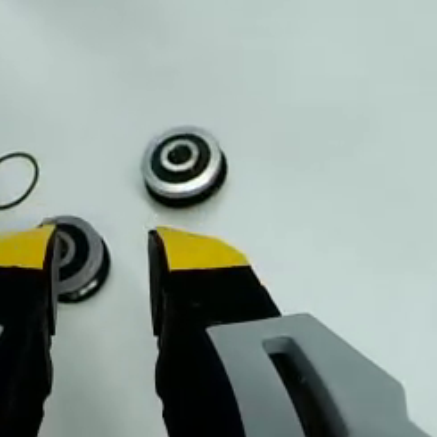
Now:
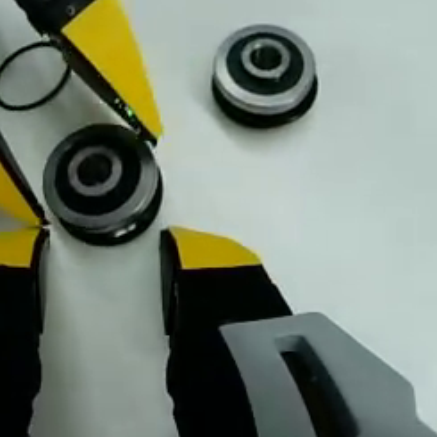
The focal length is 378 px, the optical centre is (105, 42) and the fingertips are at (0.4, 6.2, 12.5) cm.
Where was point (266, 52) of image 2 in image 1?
[180, 151]
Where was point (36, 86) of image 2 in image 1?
[13, 189]
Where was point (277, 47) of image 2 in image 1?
[189, 145]
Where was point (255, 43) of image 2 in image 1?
[172, 144]
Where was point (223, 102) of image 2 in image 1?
[150, 192]
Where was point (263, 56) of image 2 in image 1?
[177, 153]
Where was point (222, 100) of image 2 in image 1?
[149, 191]
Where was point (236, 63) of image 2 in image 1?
[156, 162]
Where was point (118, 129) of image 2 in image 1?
[72, 219]
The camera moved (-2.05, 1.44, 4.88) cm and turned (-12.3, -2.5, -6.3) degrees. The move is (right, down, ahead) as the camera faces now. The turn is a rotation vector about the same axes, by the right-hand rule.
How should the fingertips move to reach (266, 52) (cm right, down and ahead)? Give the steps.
Same point in image 1: (180, 151)
Lens distortion: too large to triangulate
Depth ≈ 14.0 cm
Right of the camera ≈ 6.4 cm
Down from the camera ≈ 0.4 cm
Offset = (right, down, depth) − fingertips = (6.4, 0.4, 14.0) − (0.4, 6.2, 12.5) = (6.0, -5.8, 1.5) cm
Would the fingertips close on that exact spot? no
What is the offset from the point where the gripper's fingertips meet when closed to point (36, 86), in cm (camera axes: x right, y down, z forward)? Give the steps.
Same point in image 1: (13, 189)
Lens distortion: too large to triangulate
Depth ≈ 18.6 cm
Right of the camera = (x − centre x) × depth / focal length = (36 − 105) × 18.6 / 378 = -3.4 cm
Down from the camera = (y − centre y) × depth / focal length = (86 − 42) × 18.6 / 378 = 2.2 cm
Offset = (right, down, depth) − fingertips = (-3.4, 2.2, 18.6) − (0.4, 6.2, 12.5) = (-3.8, -4.0, 6.1) cm
Would the fingertips close on that exact spot? no
